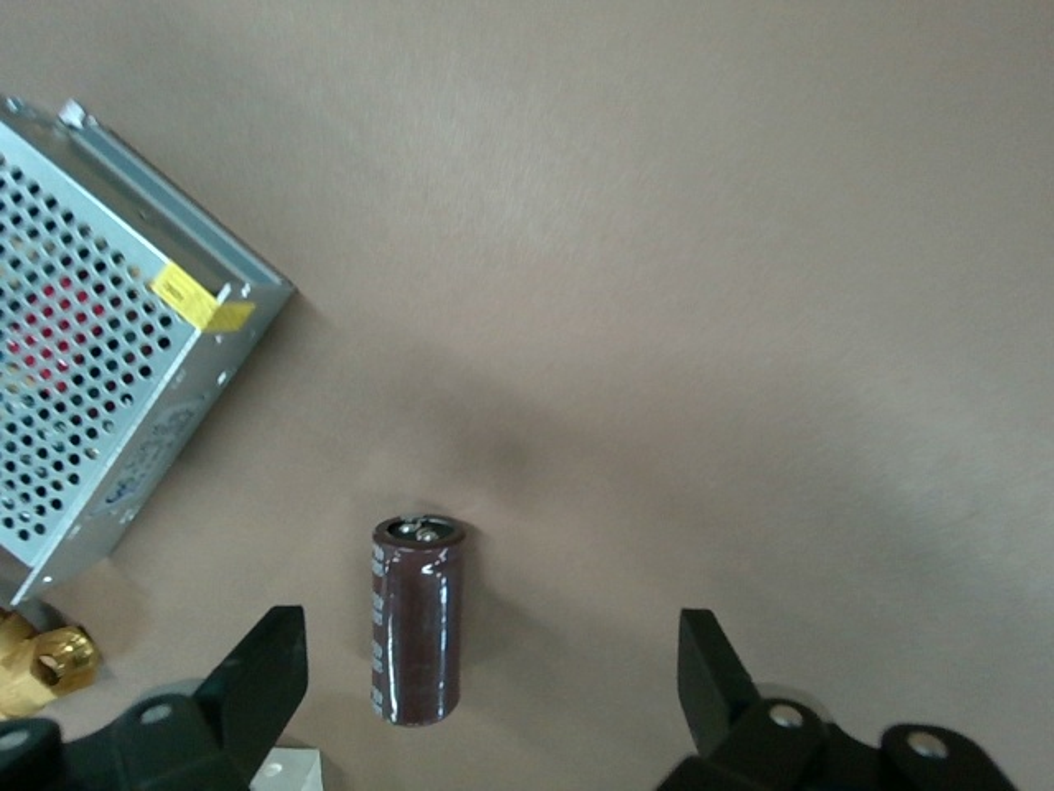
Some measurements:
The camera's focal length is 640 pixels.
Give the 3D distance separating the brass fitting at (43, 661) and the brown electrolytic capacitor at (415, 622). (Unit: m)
0.148 metres
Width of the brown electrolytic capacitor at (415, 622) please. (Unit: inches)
1.1 inches
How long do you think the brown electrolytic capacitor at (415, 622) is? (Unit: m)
0.066 metres
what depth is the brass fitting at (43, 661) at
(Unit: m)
0.231 metres
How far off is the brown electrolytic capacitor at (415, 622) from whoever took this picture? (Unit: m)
0.198 metres
